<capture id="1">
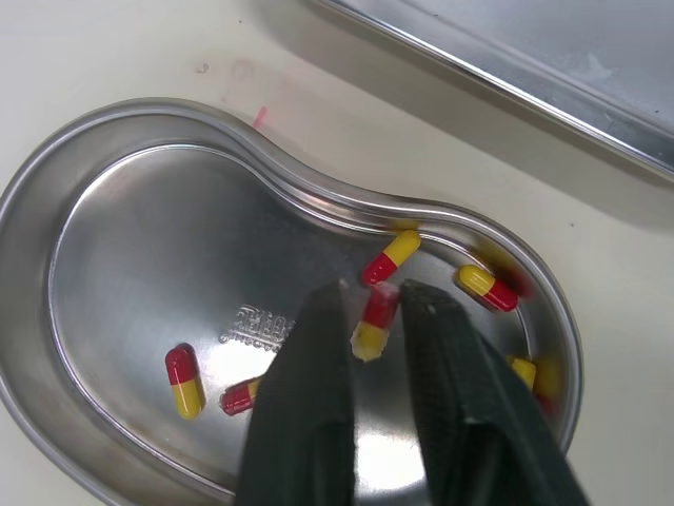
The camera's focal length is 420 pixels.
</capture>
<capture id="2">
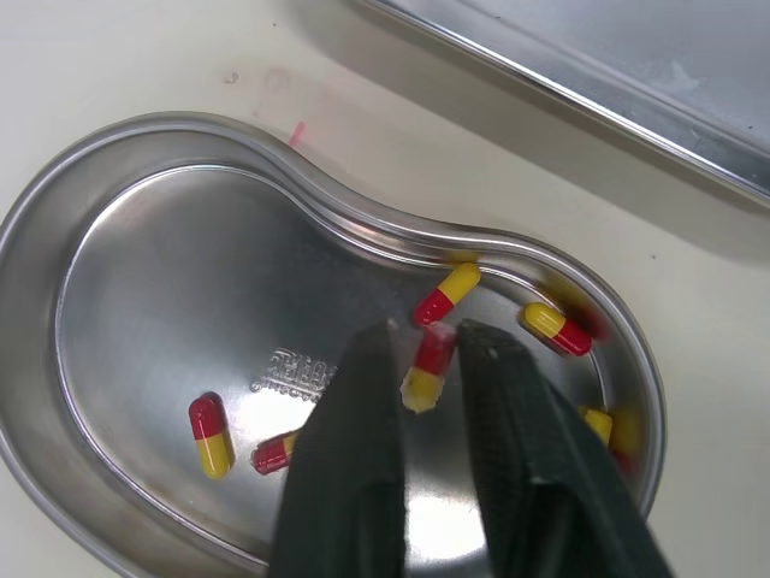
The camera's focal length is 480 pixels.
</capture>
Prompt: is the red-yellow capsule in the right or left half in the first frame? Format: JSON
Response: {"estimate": "left"}

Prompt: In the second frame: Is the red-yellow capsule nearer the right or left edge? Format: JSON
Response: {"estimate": "left"}

